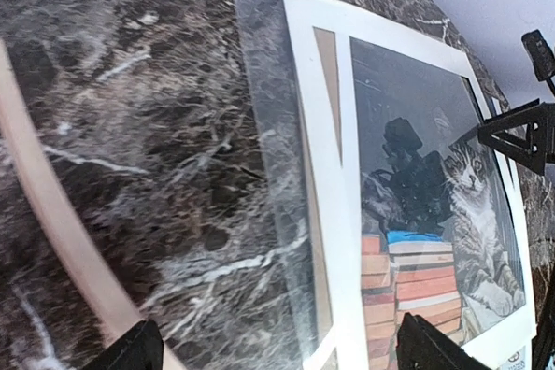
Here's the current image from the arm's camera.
Of the two candidates, the wood rail near (106, 296) and the cat near (485, 277), the one nearest the TCP is the wood rail.
